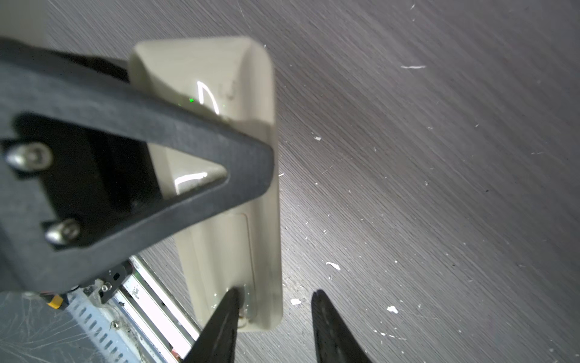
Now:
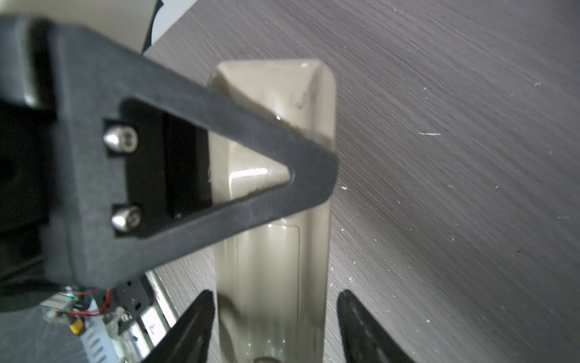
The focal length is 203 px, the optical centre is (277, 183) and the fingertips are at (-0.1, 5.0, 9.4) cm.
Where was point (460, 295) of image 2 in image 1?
[427, 236]
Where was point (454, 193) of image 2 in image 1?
[433, 136]
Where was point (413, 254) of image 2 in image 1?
[386, 202]
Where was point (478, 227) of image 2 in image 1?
[452, 169]
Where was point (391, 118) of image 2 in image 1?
[372, 49]
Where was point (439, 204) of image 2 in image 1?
[416, 148]
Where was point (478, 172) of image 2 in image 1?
[460, 110]
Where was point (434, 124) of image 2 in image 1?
[419, 55]
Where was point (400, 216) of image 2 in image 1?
[376, 164]
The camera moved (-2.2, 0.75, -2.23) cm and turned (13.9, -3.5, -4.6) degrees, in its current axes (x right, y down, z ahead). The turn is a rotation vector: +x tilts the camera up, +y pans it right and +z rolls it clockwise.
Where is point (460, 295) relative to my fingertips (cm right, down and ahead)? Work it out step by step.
Match in image 1: (427, 236)
Lens distortion: small, but non-square pixels can throw off triangulation
Depth by eye ≈ 20.5 cm
Right of the camera ≈ 18.6 cm
Down from the camera ≈ 10.6 cm
From the fingertips = (right, down, depth) − fingertips = (18.6, 10.6, 20.5) − (-0.1, 5.0, 9.4) = (18.7, 5.6, 11.1) cm
Between the fingers? no
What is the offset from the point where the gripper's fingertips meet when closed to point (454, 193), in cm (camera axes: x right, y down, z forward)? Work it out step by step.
Match in image 1: (433, 136)
Lens distortion: small
Corrected for the turn = (433, 136) rotated by (-13.9, 3.5, 4.6) degrees = (452, 198)
Shift in y = 198 − 193 = 5 px, too small to triangulate
Depth by eye ≈ 22.4 cm
Right of the camera ≈ 19.7 cm
Down from the camera ≈ 1.1 cm
From the fingertips = (right, down, depth) − fingertips = (19.7, 1.1, 22.4) − (-0.1, 5.0, 9.4) = (19.8, -3.9, 13.0) cm
Between the fingers? no
